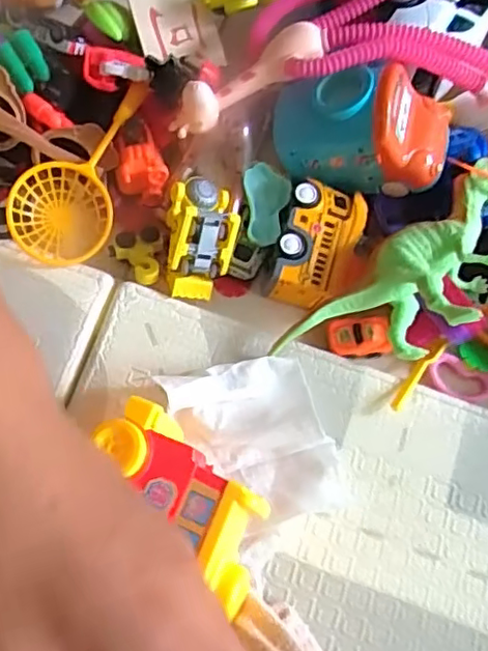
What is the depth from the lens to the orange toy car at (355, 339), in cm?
46.4
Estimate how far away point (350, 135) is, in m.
0.42
